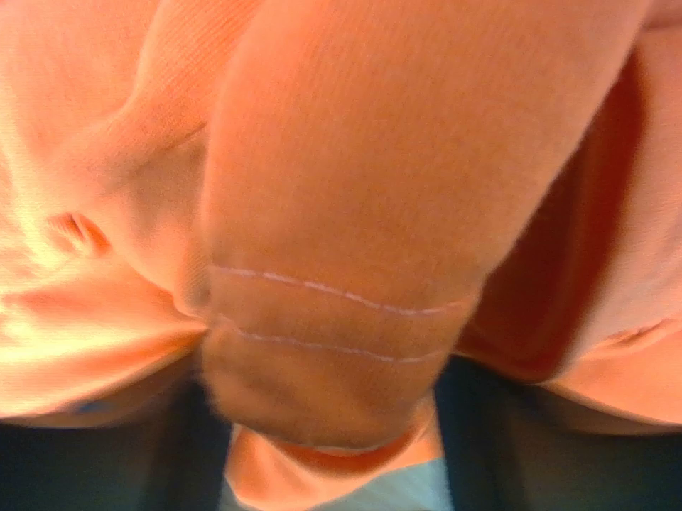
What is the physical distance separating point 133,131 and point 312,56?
1.95 inches

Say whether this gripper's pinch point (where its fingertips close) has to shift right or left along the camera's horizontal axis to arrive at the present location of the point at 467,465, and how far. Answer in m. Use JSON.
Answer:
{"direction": "right", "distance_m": 0.022}

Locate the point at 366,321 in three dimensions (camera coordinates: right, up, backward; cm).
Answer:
(0.5, -1.2, -8.5)

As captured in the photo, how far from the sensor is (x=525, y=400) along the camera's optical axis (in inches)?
3.05

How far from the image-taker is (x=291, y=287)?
8.6 cm

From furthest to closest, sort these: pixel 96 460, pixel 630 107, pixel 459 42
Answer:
1. pixel 630 107
2. pixel 459 42
3. pixel 96 460

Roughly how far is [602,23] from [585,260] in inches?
2.25

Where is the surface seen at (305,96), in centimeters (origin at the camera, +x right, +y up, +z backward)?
(-0.6, 2.6, -7.4)

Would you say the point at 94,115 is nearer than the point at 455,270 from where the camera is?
No

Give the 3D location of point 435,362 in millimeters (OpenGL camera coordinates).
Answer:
(19, -21, -91)

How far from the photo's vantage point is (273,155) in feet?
0.258

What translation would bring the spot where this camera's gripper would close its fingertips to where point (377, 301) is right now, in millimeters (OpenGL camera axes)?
(8, 12, 65)

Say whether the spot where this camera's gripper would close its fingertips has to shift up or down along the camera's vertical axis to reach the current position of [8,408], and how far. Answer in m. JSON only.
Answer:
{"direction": "down", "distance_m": 0.033}

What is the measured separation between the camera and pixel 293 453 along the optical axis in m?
0.103

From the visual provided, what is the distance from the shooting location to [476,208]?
78mm

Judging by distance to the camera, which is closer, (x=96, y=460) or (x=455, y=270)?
(x=96, y=460)

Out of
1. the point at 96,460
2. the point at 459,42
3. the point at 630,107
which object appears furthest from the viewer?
the point at 630,107

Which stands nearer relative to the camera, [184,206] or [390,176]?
[390,176]

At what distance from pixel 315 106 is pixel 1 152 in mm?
88

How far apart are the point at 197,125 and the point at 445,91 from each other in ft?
0.175

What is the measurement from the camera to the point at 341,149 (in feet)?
0.250

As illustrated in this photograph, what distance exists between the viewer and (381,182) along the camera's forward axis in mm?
78

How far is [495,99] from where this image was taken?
7.2 cm

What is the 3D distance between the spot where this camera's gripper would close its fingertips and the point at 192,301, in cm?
5.1

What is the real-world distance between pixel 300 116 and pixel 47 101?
0.068 metres

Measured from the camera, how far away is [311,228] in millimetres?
82

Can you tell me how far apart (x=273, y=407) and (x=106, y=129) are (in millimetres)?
71
